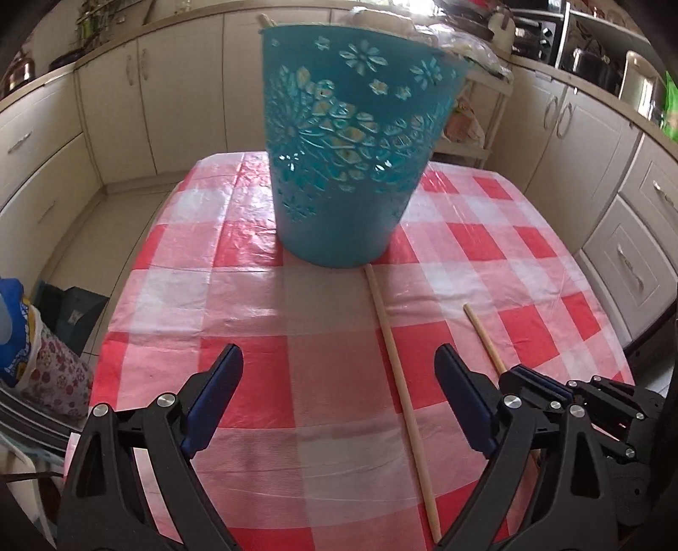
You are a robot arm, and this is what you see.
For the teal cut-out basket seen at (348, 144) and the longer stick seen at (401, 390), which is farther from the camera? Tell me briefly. the longer stick
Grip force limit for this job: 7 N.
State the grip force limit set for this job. 7 N
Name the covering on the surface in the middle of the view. A red and white checked tablecloth
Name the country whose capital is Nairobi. Kenya
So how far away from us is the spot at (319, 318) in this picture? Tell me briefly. Depth: 16.6 centimeters.
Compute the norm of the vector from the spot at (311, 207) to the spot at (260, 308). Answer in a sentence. My estimate is 7.2 centimeters.
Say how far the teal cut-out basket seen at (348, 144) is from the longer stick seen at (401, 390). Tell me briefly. Just about 13.5 centimeters.
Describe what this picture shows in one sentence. Dark gripper jaws reach over a table in a kitchen, where a teal basket with flower-shaped cut-outs stands near two thin wooden sticks.
